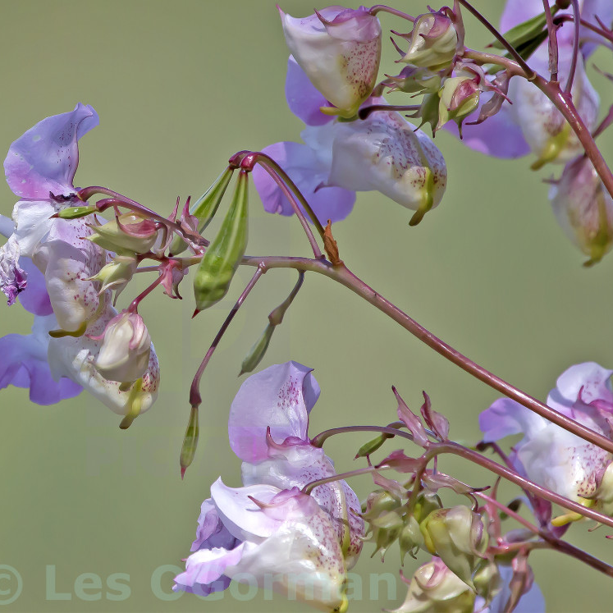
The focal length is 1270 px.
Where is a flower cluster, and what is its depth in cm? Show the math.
Location: (57, 281)
Endpoints: (18, 139), (117, 413)
Apparent span = sqrt((117 - 18)**2 + (413 - 139)**2) = 291 px
True span ~ 4.5 cm
Distance from the camera = focal length * true span / apparent span = 1270 * 4.5 / 291 = 19.6 cm
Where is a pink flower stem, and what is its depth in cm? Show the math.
Location: (218, 336)
Endpoints: (183, 473), (258, 267)
Apparent span = sqrt((258 - 183)**2 + (473 - 267)**2) = 219 px
True span ~ 3.4 cm
Distance from the camera = focal length * true span / apparent span = 1270 * 3.4 / 219 = 19.7 cm
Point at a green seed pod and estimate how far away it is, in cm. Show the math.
Location: (225, 250)
Endpoints: (203, 308), (249, 173)
Apparent span = sqrt((249 - 203)**2 + (308 - 173)**2) = 143 px
True span ~ 2.0 cm
Distance from the camera = focal length * true span / apparent span = 1270 * 2.0 / 143 = 17.8 cm
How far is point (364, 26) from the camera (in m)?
0.18
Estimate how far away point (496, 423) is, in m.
0.23
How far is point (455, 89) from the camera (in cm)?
18.0
